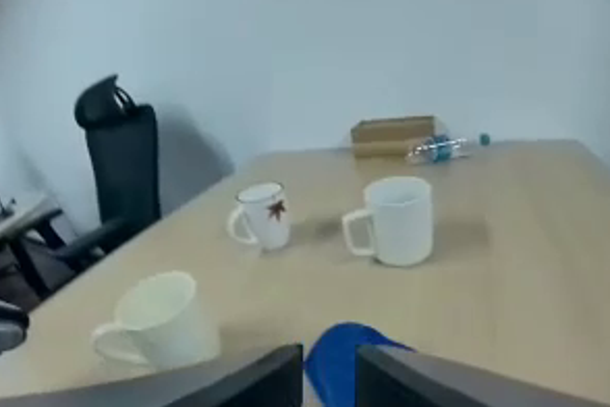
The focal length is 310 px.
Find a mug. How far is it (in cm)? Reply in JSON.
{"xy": [401, 216], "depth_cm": 36.8}
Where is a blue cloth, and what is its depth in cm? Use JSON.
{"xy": [330, 364], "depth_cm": 26.8}
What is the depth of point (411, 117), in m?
0.866
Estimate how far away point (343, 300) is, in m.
0.361
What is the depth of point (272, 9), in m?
0.867
